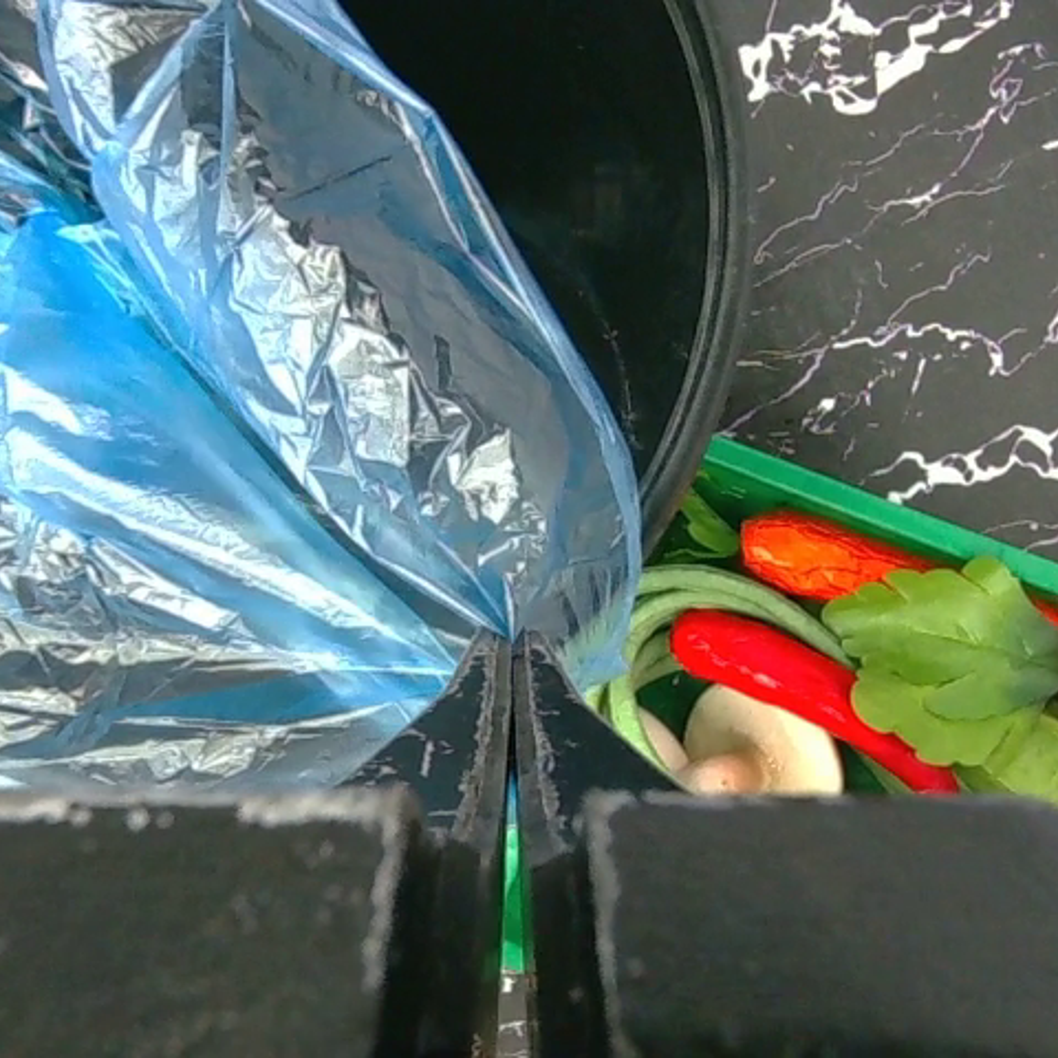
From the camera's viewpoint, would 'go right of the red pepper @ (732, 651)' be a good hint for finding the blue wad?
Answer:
No
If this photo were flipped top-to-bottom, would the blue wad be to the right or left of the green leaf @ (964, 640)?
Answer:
Left
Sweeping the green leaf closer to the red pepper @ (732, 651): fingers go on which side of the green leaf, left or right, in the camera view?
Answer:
Right
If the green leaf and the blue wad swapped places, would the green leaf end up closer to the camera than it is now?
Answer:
Yes
